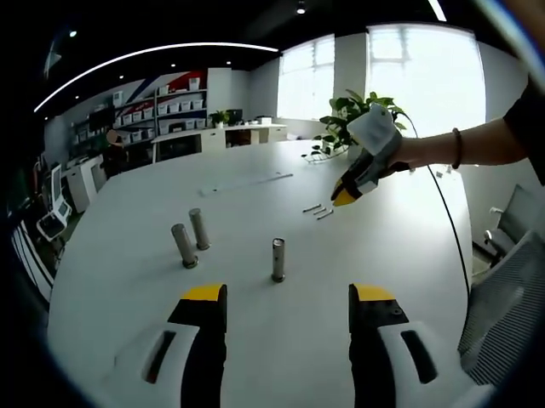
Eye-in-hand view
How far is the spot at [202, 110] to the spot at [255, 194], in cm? Estimated: 525.9 centimeters.
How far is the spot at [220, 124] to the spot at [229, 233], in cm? Estimated: 327.6 centimeters.
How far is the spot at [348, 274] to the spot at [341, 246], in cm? Estimated: 5.8 centimeters.
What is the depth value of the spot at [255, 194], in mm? Maybe 437 millimeters.
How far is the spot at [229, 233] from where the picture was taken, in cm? About 29.9 centimeters.
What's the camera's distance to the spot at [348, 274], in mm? About 225 millimeters from the camera.
